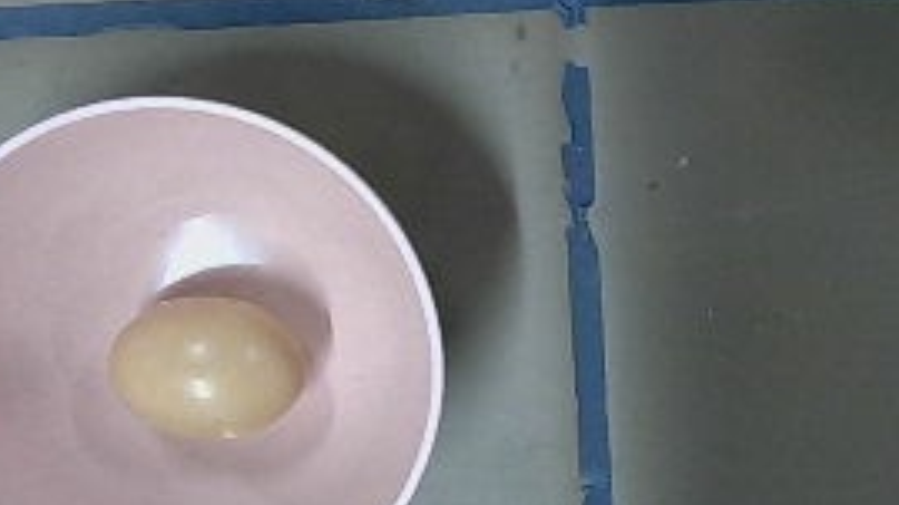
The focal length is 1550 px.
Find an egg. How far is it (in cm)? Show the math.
Location: (205, 366)
Edges: (108, 366), (305, 366)
Apparent size = 305 - 108 = 197 px
Real size ~ 5.7 cm
Depth = focal length * real size / apparent size = 1550 * 5.7 / 197 = 44.8 cm
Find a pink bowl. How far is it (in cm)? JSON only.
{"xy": [132, 198], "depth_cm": 46.8}
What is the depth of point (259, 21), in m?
0.47
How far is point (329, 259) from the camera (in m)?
0.47
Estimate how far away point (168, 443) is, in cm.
47.8
